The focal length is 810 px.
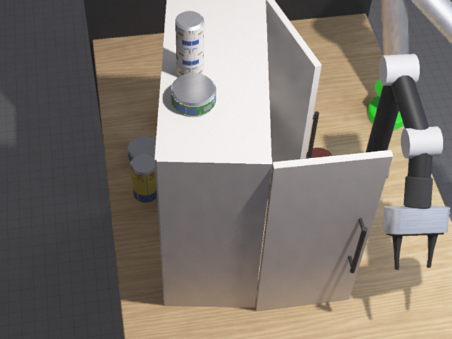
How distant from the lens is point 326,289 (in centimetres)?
183.0

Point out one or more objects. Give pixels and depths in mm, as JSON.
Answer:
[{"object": "can", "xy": [143, 178], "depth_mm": 1953}]

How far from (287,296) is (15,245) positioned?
1446 millimetres

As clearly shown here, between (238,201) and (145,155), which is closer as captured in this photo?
(238,201)

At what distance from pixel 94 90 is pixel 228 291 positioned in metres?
1.829

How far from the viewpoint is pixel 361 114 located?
2241 millimetres

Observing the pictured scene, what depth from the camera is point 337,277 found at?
5.877 feet

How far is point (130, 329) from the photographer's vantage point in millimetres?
1823

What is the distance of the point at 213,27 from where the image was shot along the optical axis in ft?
5.444

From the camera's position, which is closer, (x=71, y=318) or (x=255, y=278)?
(x=255, y=278)

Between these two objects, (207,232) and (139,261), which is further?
(139,261)

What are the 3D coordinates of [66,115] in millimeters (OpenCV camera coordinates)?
(-658, -222, 3347)

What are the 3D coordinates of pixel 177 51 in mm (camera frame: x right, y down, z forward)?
(-90, -221, 1518)

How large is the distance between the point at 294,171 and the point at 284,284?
15.95 inches

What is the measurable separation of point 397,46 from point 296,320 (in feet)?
2.355

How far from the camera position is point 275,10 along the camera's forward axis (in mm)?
1696

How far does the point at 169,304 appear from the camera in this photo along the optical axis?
73.10 inches

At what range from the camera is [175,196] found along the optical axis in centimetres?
152.5
